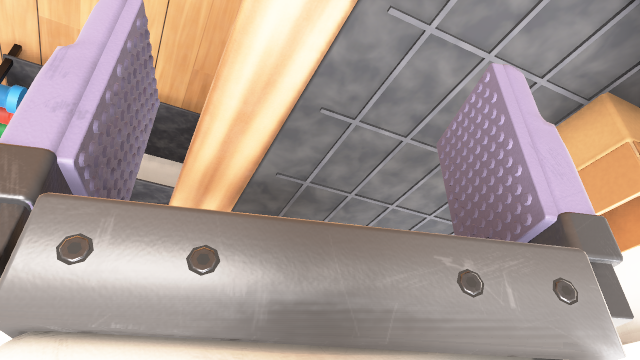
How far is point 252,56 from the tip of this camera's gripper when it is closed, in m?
0.37

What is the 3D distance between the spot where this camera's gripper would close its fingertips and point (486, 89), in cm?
5.0

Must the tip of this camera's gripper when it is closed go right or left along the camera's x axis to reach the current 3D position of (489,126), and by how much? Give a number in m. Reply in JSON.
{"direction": "right", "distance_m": 0.048}

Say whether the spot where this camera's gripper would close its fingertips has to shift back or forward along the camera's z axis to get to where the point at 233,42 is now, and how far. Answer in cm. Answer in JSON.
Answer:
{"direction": "forward", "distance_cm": 33.4}

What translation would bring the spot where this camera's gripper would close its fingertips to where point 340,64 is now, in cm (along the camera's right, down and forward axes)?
(2.4, -10.0, 34.2)

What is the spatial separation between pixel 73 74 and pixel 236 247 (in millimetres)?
53

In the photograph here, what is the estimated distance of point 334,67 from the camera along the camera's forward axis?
47.4 cm

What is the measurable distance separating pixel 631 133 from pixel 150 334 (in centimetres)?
55.5

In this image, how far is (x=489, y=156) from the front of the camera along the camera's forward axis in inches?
4.55

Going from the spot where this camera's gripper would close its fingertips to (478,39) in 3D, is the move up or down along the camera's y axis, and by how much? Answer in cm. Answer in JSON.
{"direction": "up", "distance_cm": 11.9}

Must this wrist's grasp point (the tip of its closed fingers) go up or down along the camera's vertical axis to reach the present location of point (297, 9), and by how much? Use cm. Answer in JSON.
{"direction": "up", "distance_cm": 14.5}

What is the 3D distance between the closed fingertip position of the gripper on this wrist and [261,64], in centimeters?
37.8

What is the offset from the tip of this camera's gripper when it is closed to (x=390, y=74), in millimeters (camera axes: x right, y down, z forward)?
(82, -91, 350)

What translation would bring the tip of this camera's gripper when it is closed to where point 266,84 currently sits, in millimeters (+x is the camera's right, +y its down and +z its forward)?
(-64, -87, 382)

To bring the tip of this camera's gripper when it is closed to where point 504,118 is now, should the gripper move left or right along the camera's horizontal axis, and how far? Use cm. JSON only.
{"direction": "right", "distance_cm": 5.0}

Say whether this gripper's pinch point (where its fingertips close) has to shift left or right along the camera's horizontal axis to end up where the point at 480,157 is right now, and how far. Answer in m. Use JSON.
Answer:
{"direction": "right", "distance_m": 0.047}

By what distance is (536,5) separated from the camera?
408 mm

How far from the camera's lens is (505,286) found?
7.0 cm

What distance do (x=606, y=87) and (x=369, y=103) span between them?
27.8cm

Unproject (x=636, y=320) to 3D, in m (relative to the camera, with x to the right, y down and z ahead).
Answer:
(1.325, 0.588, 1.756)
